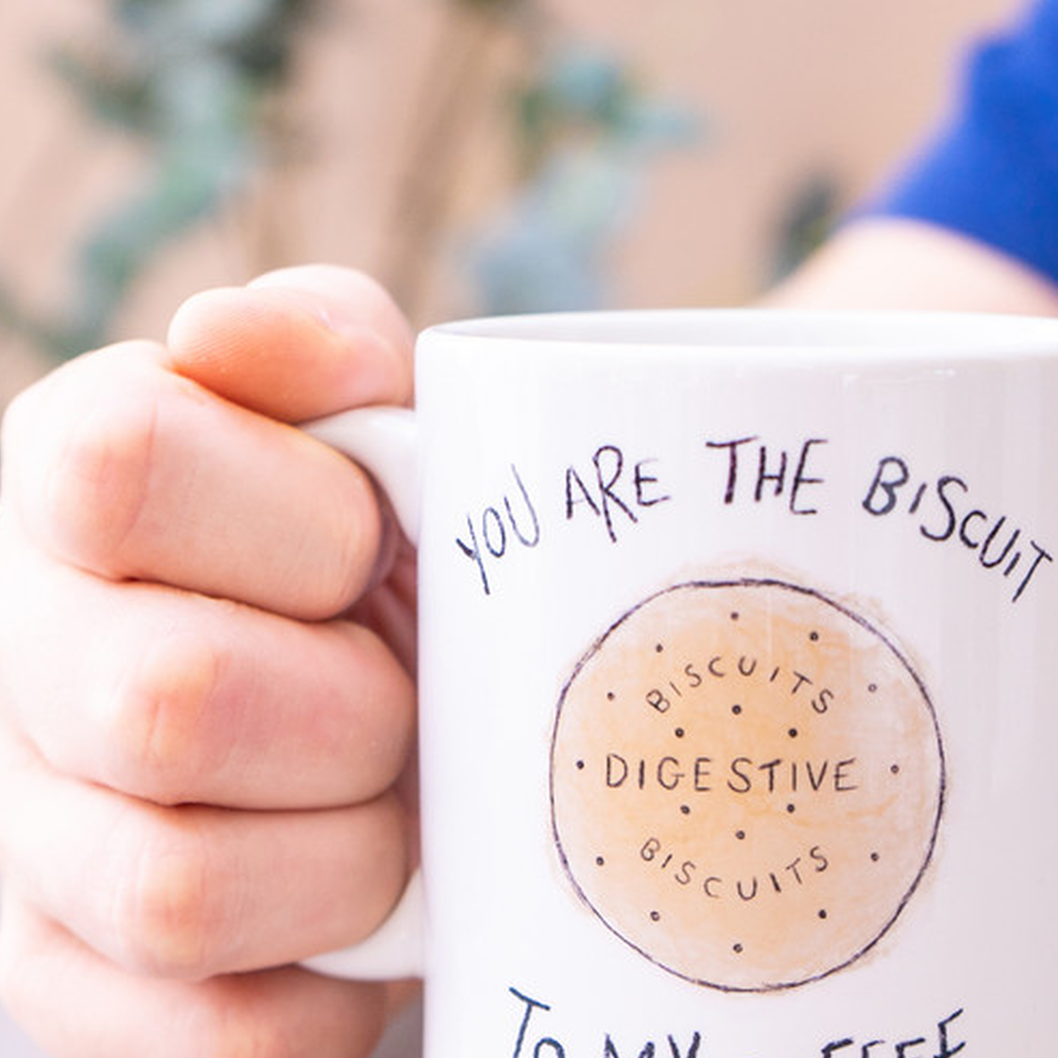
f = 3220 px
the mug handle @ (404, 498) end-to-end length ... 2.6 inches
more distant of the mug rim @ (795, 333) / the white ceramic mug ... The mug rim
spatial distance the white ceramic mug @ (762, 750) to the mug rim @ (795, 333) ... 3.1 inches
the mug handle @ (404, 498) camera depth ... 14.8 inches
